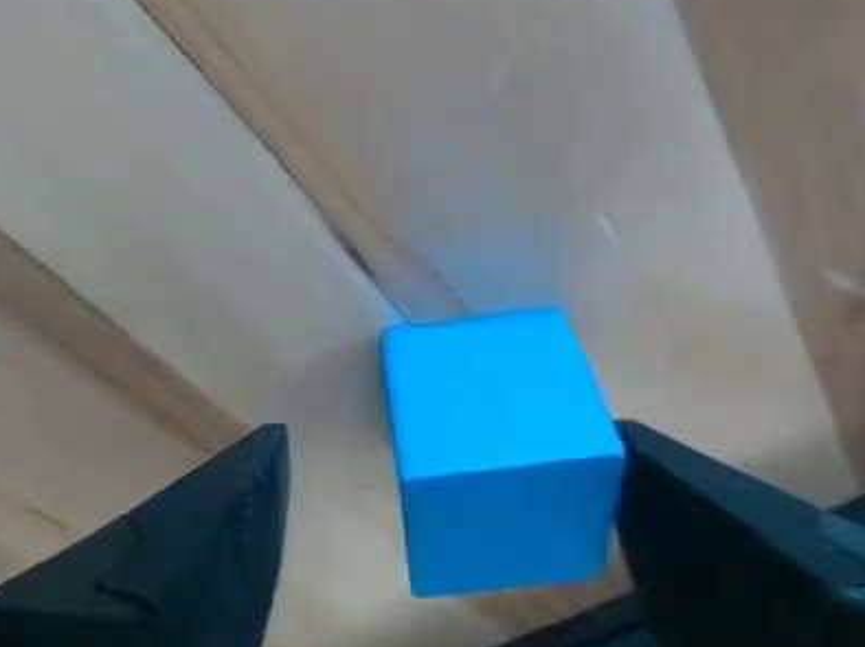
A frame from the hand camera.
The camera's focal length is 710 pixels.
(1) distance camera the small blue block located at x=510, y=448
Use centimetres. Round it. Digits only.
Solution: 9
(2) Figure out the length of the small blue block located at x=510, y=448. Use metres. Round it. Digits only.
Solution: 0.04
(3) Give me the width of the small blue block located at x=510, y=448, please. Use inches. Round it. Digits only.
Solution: 1
